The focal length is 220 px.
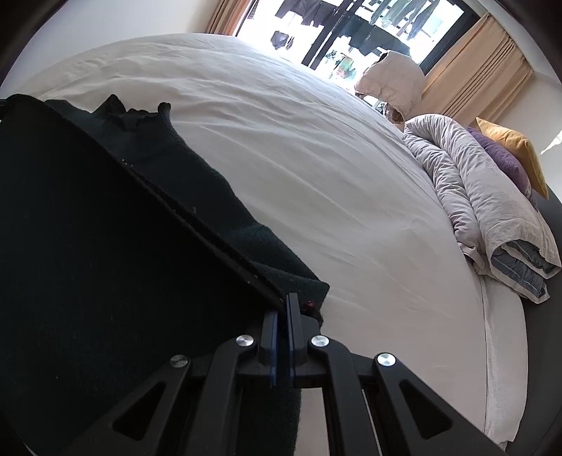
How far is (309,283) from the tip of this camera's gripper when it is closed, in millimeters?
44

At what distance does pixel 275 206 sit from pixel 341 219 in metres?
0.098

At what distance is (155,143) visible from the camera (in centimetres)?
17.4

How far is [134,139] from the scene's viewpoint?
16.6 centimetres

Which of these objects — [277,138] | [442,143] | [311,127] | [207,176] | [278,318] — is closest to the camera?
[278,318]

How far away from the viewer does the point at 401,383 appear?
0.176 ft

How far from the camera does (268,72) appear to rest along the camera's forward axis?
55.3 cm

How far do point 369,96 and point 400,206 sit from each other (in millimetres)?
1890

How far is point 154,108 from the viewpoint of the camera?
234mm

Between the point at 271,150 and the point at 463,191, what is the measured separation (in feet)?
2.611

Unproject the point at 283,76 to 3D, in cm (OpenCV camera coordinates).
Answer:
(0.5, -59.6, 59.4)

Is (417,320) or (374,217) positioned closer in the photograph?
(417,320)

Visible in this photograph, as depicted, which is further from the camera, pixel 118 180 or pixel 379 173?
pixel 379 173

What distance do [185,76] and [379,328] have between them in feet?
1.865

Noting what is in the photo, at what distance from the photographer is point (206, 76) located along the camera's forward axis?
1.177 ft

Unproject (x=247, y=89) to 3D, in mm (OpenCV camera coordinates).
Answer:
(-77, -350, 392)

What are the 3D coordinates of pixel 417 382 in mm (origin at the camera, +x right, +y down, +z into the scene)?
(46, 47, 51)

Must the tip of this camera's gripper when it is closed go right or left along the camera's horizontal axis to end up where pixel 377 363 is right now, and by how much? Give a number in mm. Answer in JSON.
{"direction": "right", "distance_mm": 33}

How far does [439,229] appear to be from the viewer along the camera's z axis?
0.491m

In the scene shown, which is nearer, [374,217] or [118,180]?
[118,180]

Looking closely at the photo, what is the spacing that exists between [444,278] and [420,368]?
0.820ft

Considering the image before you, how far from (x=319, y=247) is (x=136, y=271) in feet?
0.582

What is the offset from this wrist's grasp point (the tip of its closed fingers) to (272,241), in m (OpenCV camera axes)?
(-0.009, -0.039, 0.050)

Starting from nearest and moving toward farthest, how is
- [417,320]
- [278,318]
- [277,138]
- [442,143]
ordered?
[278,318], [417,320], [277,138], [442,143]

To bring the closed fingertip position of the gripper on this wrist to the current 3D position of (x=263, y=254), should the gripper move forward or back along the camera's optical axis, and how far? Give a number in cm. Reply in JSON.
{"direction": "forward", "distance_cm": 3.9}

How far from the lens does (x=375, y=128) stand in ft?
2.434

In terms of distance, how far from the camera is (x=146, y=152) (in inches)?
6.49
